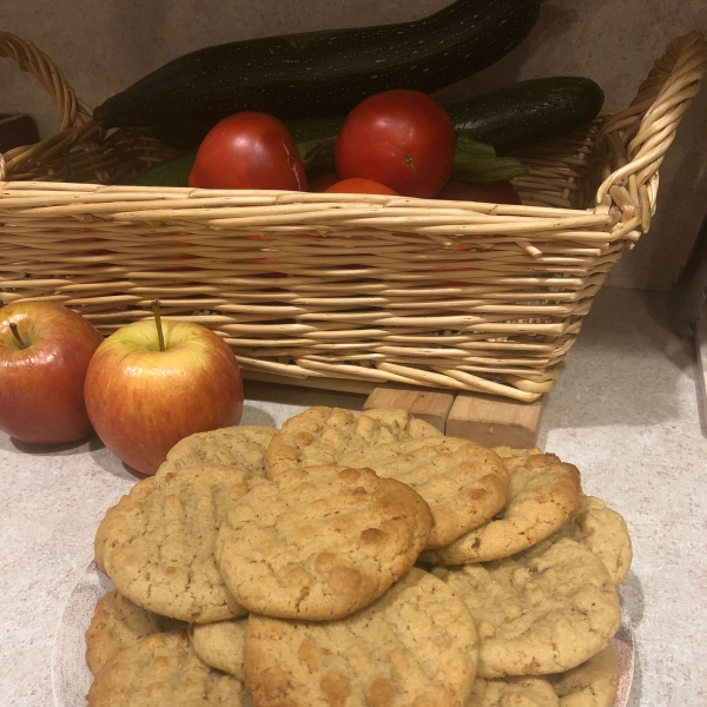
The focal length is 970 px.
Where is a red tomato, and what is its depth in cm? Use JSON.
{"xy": [398, 143], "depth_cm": 53.4}
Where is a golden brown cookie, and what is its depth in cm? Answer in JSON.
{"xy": [319, 541], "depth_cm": 37.9}
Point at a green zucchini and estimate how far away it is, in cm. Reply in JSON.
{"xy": [469, 119], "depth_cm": 58.6}
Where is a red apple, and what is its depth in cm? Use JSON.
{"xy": [160, 389], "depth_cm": 47.1}
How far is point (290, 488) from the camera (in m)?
0.40
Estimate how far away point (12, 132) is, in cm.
69.7
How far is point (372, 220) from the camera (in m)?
0.46
